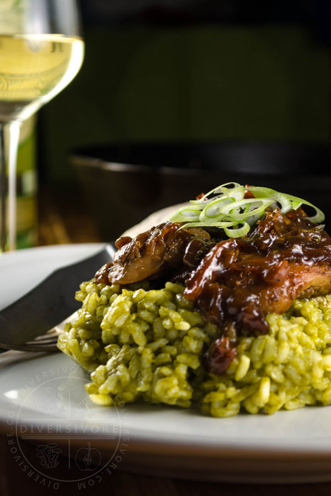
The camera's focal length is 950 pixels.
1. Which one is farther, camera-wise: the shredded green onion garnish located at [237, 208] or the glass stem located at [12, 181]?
the glass stem
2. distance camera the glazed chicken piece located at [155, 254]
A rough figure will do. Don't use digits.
fourteen inches
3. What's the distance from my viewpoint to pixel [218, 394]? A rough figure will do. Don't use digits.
thirteen inches
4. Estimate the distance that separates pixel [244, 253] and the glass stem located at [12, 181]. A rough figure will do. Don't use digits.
eleven inches
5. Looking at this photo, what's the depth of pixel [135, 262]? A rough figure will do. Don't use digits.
fourteen inches
